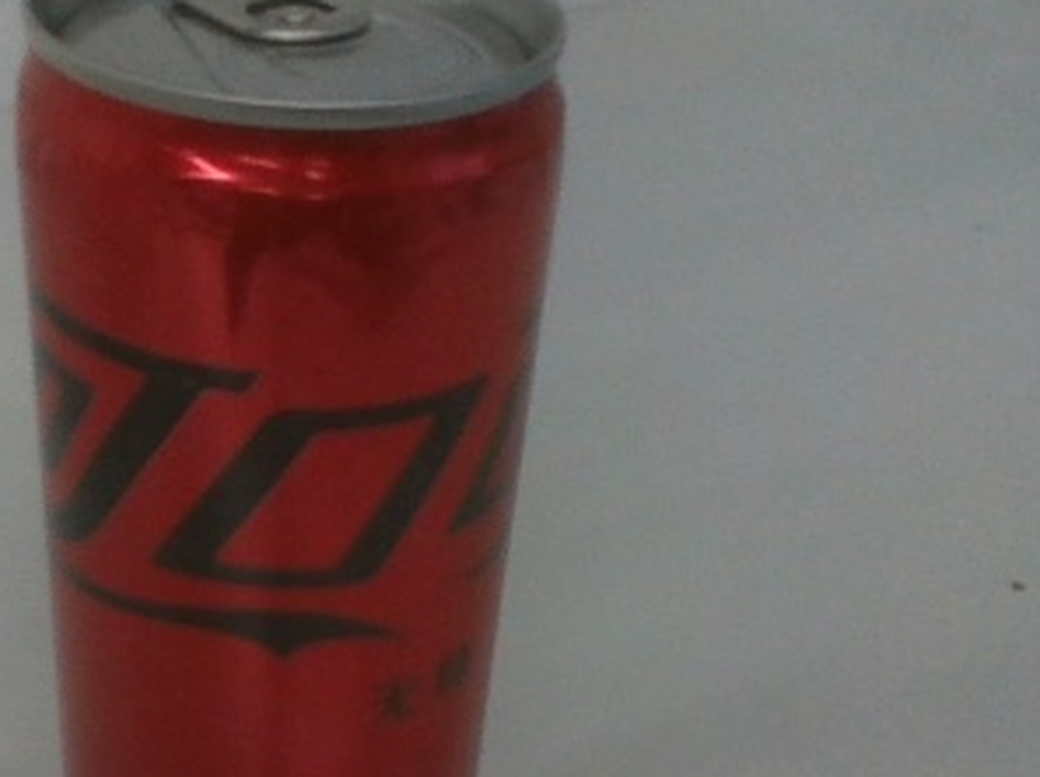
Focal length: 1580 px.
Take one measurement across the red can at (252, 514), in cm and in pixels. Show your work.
Actual size ≈ 5.3 cm
Edges: (47, 514), (509, 514)
Apparent size = 509 − 47 = 462 px
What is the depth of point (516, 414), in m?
0.179
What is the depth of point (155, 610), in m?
0.170
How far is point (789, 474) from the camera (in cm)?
37.1
